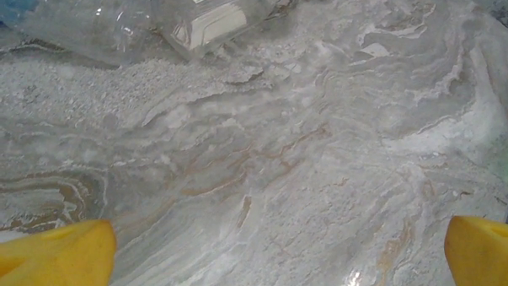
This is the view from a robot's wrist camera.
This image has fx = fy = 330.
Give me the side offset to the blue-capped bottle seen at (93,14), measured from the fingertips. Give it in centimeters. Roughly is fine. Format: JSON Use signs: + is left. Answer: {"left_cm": 13}
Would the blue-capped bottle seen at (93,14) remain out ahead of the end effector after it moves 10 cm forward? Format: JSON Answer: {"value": true}
